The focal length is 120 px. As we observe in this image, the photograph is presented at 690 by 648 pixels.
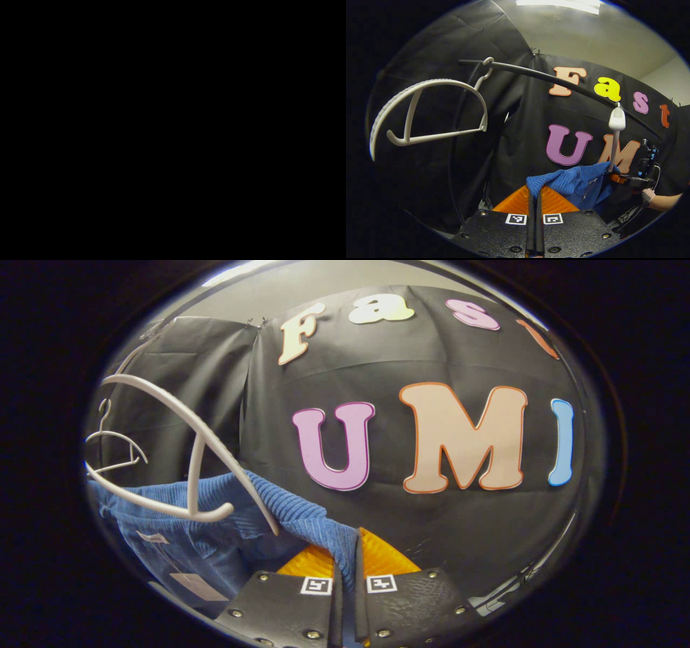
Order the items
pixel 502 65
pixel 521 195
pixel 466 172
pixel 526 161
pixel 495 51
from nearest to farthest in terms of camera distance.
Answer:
1. pixel 521 195
2. pixel 502 65
3. pixel 495 51
4. pixel 466 172
5. pixel 526 161

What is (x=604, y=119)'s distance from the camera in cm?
61.3

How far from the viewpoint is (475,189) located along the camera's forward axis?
2.514ft

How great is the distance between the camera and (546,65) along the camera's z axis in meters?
0.882

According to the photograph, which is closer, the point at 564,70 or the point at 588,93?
the point at 588,93

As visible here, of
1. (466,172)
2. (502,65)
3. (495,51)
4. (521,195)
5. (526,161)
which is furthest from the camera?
(526,161)

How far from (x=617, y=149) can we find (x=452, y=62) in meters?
1.096

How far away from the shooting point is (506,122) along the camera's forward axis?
897 mm

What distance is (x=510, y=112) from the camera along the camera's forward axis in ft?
2.952

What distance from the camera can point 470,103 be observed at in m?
0.546

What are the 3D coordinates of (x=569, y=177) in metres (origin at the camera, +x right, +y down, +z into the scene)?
(0.073, 0.081, 0.140)

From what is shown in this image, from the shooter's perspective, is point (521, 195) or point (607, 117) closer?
point (521, 195)

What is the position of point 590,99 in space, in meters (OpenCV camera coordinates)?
(0.502, -0.246, 0.675)

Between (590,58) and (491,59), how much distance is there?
1209 millimetres

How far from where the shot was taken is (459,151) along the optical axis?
22.58 inches

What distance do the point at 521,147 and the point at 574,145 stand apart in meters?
0.386

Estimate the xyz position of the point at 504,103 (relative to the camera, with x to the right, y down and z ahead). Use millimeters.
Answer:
(-97, -207, 799)

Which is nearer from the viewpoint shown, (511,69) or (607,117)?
(511,69)

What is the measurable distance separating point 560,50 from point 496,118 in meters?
1.070

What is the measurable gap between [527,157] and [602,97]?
69.4cm

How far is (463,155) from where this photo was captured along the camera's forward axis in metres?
0.613

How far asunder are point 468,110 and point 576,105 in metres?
0.685

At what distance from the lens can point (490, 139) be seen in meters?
0.806
